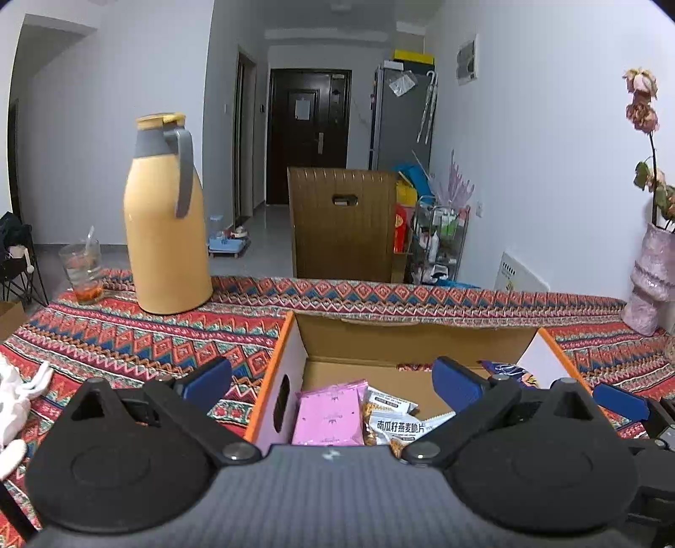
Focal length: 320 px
Q1. At what distance from the camera does the point at (x=476, y=154) appear?
(A) 6.7 m (B) 2.7 m (C) 1.7 m (D) 4.3 m
A1. (C) 1.7 m

Q2. From where the camera stands, is the point at (x=177, y=190) or the point at (x=278, y=172) closer?
(A) the point at (x=177, y=190) (B) the point at (x=278, y=172)
A2. (A) the point at (x=177, y=190)

Q3. What distance separates the point at (x=449, y=326) from the camera?
(A) 0.2 m (B) 0.7 m (C) 0.4 m (D) 0.1 m
A3. (C) 0.4 m

Q4. Need the farther of the point at (x=144, y=357) and the point at (x=99, y=80) from the camera.
(A) the point at (x=144, y=357) (B) the point at (x=99, y=80)
A4. (B) the point at (x=99, y=80)

Q5. Could you tell me how far apart the point at (x=99, y=80) and the point at (x=247, y=227) really are?
(A) 5.1 m (B) 2.4 m
A5. (B) 2.4 m

